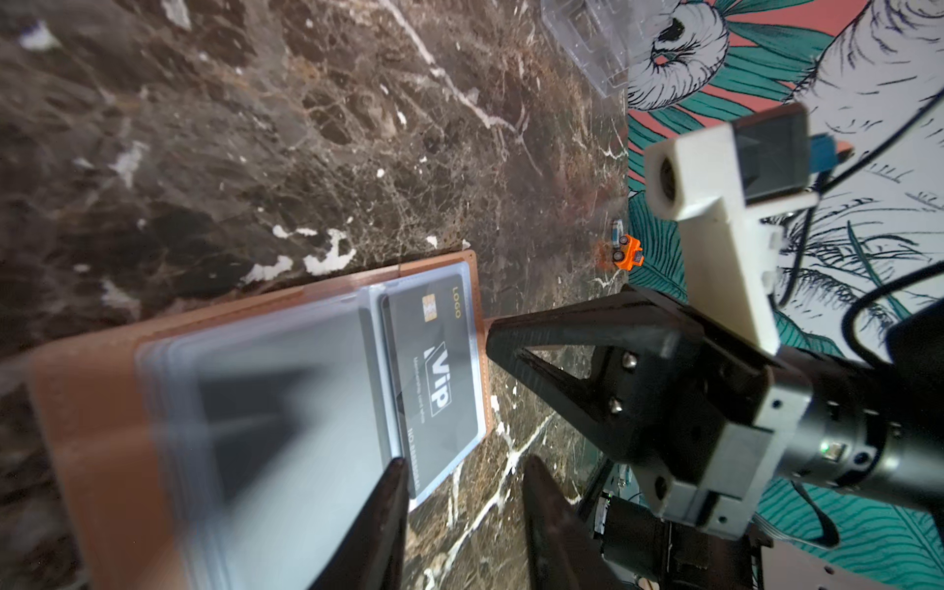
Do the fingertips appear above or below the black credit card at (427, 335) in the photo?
Below.
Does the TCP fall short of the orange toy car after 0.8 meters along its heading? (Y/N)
N.
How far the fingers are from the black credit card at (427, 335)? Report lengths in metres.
0.069
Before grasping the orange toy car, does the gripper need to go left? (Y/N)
N.
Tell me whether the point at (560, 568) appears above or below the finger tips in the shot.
Below.
